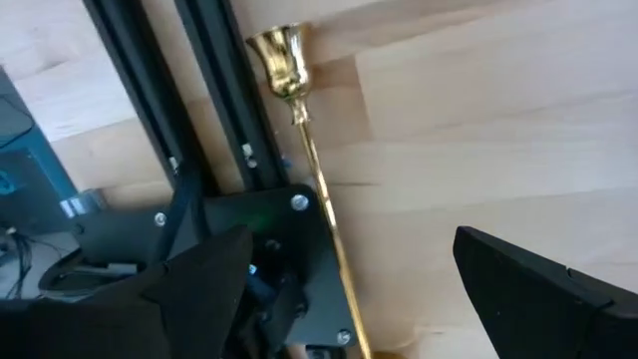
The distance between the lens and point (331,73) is 17 centimeters.
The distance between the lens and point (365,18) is 16 centimeters.
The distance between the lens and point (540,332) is 7 centimeters.
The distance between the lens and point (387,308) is 23 centimeters.
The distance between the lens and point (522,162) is 17 centimeters.
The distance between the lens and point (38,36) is 21 centimeters.
